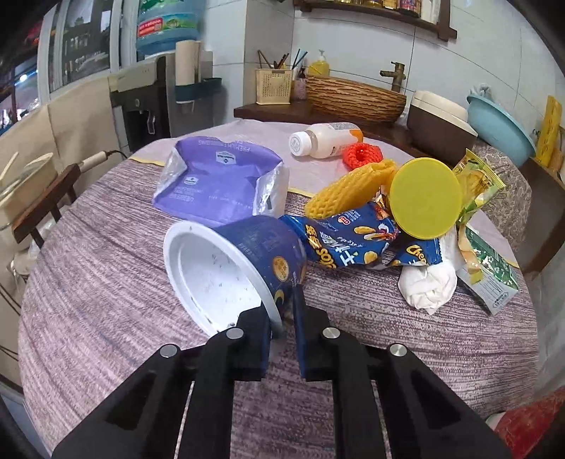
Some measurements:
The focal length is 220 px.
estimated depth of point (357,100)	537 millimetres
depth of point (247,140)	382 millimetres
point (154,134) observed depth	659 millimetres
depth reading for point (121,150)	750 millimetres
